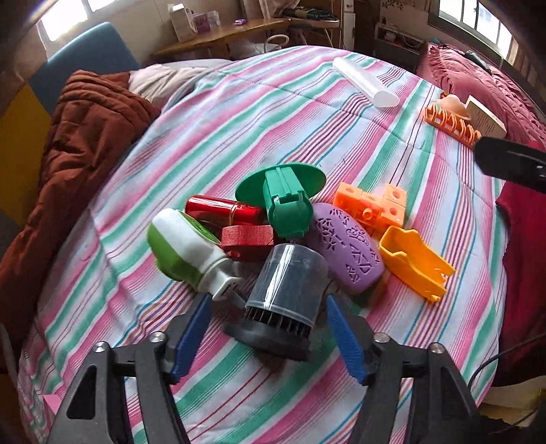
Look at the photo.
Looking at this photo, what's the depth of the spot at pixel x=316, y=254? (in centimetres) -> Looks like 12.5 centimetres.
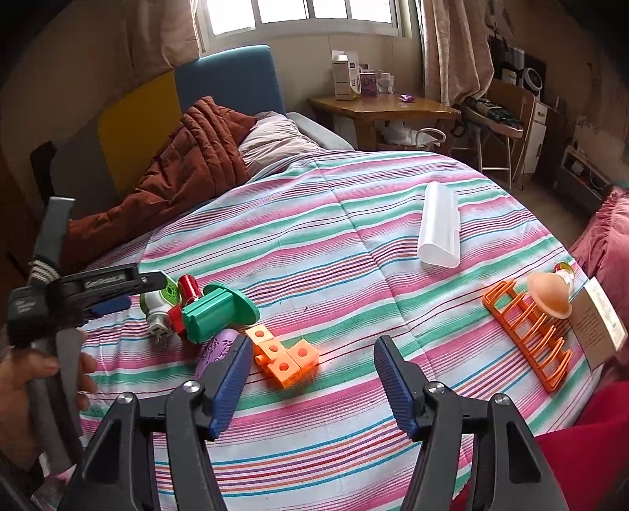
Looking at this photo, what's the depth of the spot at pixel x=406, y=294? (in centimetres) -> Looks like 23.7 centimetres.
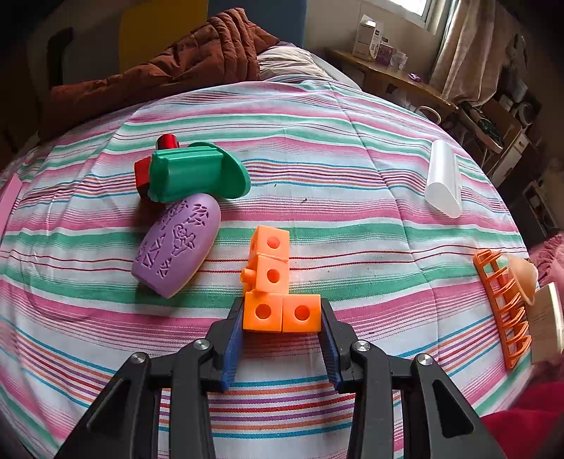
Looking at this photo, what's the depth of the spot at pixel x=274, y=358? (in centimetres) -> Looks like 10.9 centimetres.
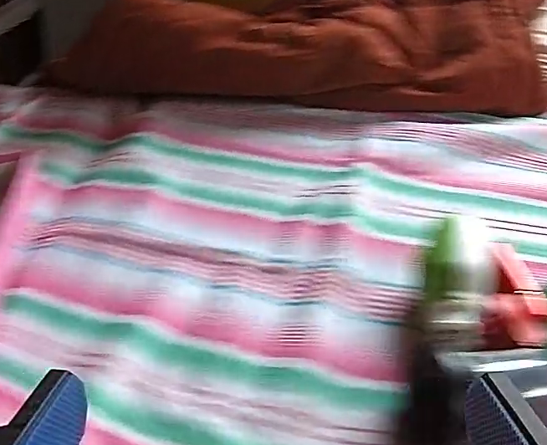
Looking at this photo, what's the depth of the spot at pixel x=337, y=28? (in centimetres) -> Looks like 45.0 centimetres.
